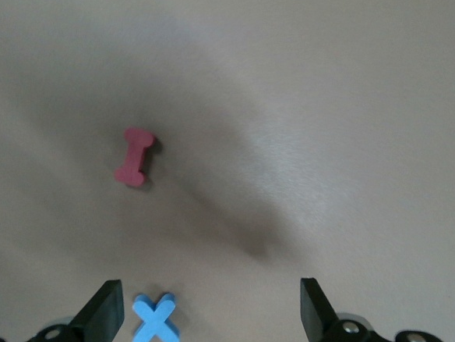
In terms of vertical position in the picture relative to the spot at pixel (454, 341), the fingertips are further up.
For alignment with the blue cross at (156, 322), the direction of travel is left.
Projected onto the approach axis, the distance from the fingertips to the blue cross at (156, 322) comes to 0.7 in.
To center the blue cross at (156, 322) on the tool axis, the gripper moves 1.4 in left and 1.4 in down.
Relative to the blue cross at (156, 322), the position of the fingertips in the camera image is higher.
